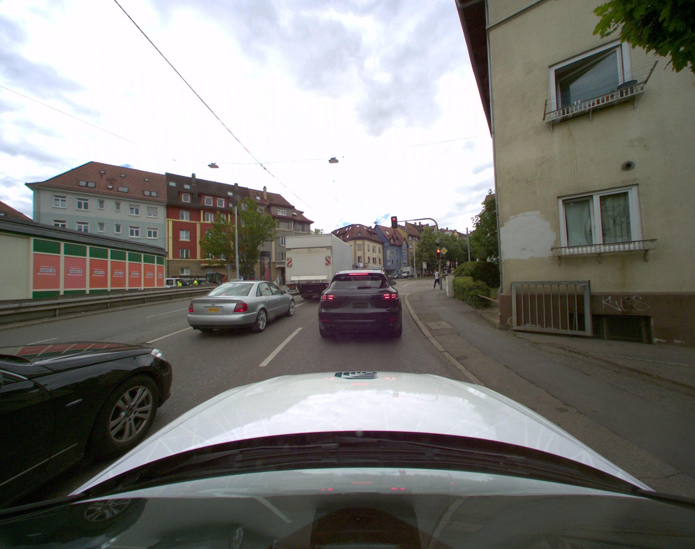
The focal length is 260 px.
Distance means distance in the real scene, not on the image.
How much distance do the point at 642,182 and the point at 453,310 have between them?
537cm

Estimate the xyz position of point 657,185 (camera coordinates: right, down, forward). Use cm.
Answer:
(580, -163, 494)

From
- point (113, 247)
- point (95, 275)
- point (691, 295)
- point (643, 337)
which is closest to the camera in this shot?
point (691, 295)

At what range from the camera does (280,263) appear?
5345cm

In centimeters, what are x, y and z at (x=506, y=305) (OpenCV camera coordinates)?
(367, 76, 619)

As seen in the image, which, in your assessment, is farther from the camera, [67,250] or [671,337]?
[67,250]

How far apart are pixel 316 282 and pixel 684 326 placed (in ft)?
38.4

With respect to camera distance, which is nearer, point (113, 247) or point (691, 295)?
point (691, 295)

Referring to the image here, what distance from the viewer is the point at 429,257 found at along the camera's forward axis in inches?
2497

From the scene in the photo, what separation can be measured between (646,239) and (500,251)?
2.39 metres

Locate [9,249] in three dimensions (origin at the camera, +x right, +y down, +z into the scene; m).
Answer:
(-13.47, -0.89, 10.22)

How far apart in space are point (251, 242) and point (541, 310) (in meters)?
28.4

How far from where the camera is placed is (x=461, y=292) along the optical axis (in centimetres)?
1045

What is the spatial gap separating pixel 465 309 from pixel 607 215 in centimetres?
450

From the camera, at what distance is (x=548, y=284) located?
5755 mm

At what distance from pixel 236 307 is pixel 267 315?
1285 millimetres

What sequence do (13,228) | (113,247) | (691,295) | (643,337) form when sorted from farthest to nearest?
1. (113,247)
2. (13,228)
3. (643,337)
4. (691,295)

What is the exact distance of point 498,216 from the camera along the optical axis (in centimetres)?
640

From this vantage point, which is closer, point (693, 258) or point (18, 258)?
point (693, 258)

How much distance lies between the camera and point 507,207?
6.31 meters

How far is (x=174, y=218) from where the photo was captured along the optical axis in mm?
43678

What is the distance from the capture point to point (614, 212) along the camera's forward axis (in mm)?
5351

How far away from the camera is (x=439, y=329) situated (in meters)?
6.47
